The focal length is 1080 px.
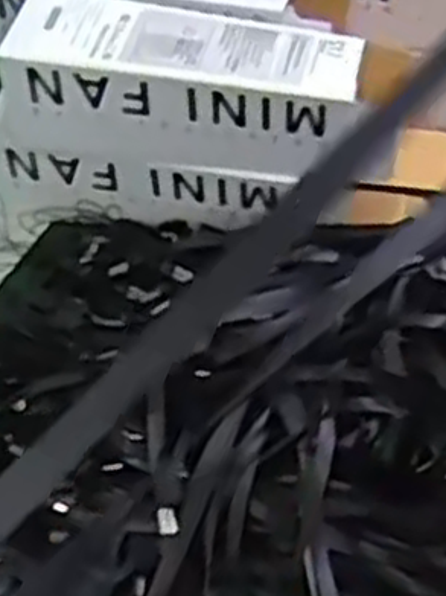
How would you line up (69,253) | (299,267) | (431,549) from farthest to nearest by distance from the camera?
(69,253)
(299,267)
(431,549)

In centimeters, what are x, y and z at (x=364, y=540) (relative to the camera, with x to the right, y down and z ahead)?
(5.8, 9.9, 43.5)

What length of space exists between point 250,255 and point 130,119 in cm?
9.1

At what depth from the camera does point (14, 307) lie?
559 millimetres

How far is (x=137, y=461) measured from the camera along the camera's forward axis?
1.520 feet

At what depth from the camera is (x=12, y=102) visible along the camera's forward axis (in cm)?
56.3

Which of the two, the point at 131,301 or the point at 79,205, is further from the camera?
the point at 79,205

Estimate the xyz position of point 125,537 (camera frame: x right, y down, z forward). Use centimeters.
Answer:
(-3.9, 9.6, 43.4)

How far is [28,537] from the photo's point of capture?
444 millimetres

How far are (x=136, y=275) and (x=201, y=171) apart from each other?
0.065m

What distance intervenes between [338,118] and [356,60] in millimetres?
45

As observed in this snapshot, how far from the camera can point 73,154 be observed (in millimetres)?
581

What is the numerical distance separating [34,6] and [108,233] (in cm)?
12.7

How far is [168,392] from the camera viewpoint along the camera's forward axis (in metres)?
0.495

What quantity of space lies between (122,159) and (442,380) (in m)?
0.222

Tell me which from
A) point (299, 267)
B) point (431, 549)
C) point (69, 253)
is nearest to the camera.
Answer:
point (431, 549)

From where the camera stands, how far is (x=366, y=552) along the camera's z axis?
43.3 cm

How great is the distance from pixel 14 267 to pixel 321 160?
0.564 ft

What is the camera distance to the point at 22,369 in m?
0.516

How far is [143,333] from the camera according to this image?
0.527 m

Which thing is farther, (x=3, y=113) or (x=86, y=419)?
(x=3, y=113)

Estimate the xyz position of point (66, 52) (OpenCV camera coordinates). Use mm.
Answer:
(-76, -119, 538)
